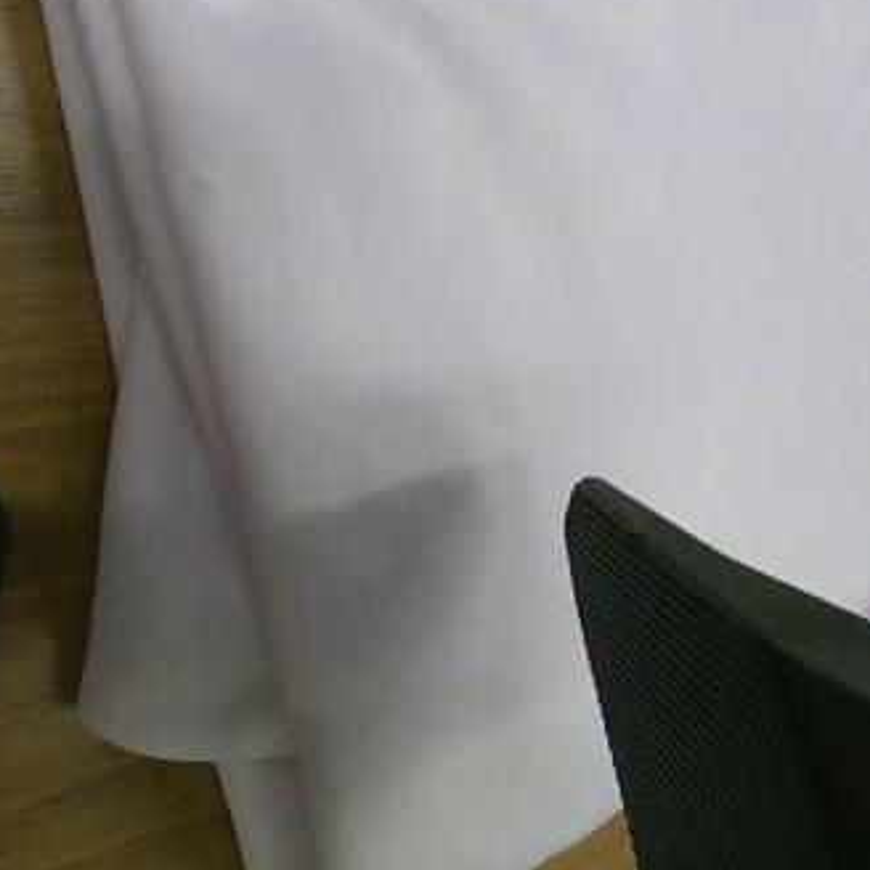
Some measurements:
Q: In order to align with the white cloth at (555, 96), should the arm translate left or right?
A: right
